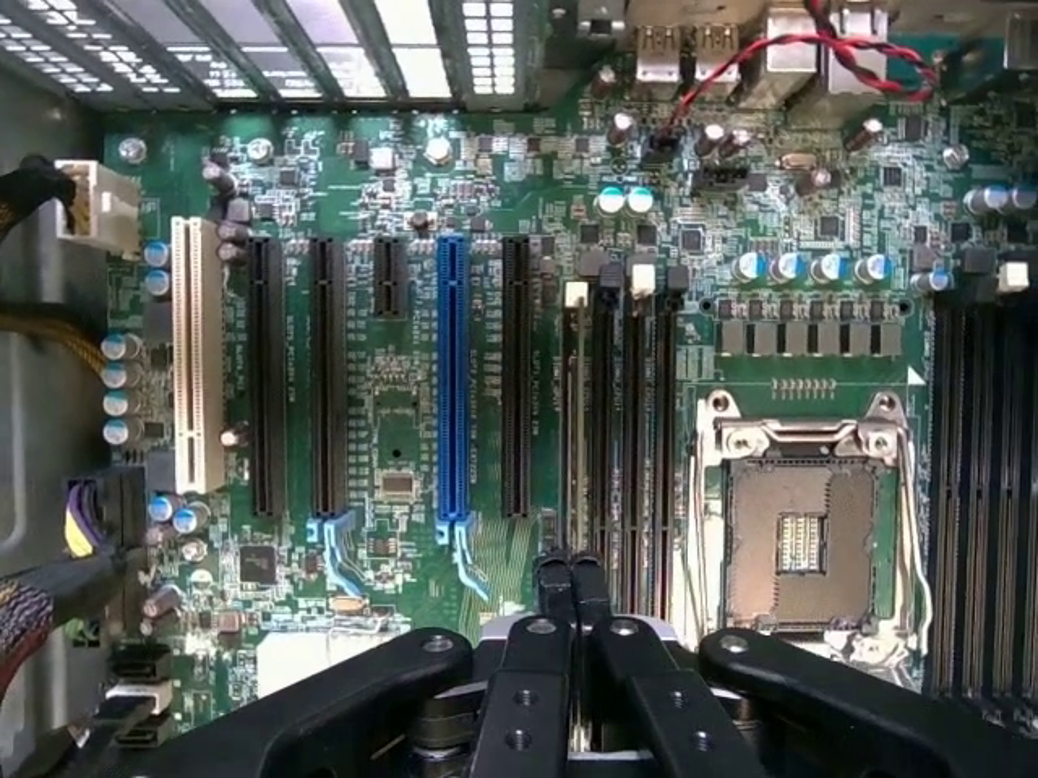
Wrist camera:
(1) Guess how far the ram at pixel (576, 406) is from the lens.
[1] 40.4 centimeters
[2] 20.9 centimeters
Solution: 2
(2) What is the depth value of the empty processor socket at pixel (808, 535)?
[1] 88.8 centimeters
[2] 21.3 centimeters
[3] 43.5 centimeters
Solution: 2
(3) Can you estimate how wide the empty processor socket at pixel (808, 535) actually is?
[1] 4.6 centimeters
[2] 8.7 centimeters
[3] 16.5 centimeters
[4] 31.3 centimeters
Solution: 1
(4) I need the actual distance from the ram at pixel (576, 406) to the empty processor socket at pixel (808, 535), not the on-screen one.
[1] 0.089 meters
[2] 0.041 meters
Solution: 1
